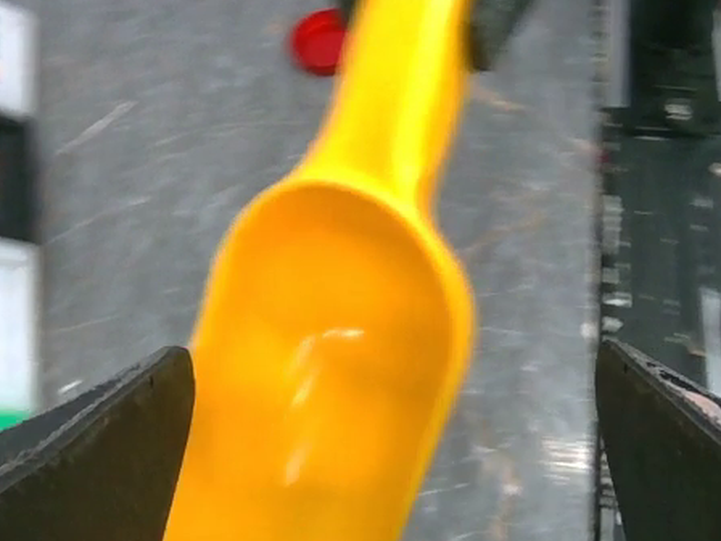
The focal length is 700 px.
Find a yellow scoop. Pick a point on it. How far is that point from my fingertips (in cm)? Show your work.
Where the fingertips would meet: pixel (391, 358), depth: about 14.9 cm
Yellow scoop: pixel (335, 329), depth: about 15.4 cm
Ahead = object depth - fingertip depth = 15.4 - 14.9 = 0.5 cm
Right of the fingertips: about -1.2 cm
Down from the fingertips: about -0.6 cm
Distance = sqrt(ahead^2 + right^2 + down^2) = sqrt(0.5^2 + (-1.2)^2 + (-0.6)^2) = 1.4 cm
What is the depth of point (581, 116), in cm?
51.0
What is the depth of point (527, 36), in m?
0.552
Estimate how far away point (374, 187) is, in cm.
13.3
